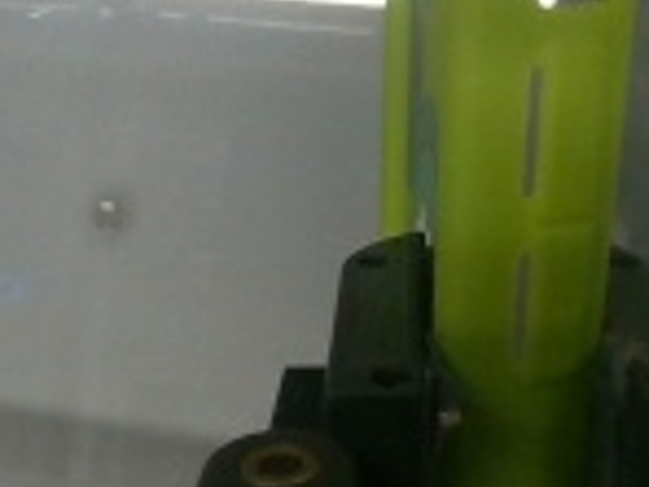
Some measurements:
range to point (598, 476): 8.0 centimetres
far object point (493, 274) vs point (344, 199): point (344, 199)
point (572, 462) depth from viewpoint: 8.5 centimetres
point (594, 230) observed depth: 8.0 centimetres
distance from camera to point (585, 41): 7.5 centimetres
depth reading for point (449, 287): 8.3 centimetres
